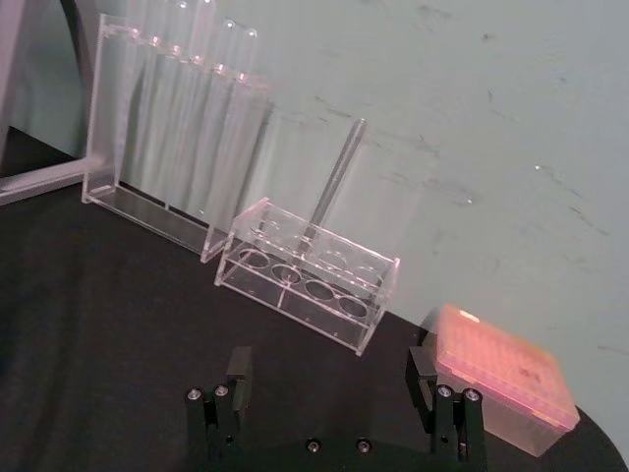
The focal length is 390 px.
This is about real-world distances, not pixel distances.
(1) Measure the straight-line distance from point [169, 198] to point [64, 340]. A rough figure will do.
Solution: 23 centimeters
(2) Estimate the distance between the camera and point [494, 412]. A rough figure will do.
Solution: 32 centimeters
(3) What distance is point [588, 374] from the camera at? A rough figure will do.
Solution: 39 centimeters
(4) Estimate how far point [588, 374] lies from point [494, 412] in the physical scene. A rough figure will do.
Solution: 15 centimeters
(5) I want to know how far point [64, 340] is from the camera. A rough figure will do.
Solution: 26 centimeters
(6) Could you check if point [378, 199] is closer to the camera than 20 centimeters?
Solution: no
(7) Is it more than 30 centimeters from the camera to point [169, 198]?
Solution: yes
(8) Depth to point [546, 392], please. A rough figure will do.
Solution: 32 centimeters
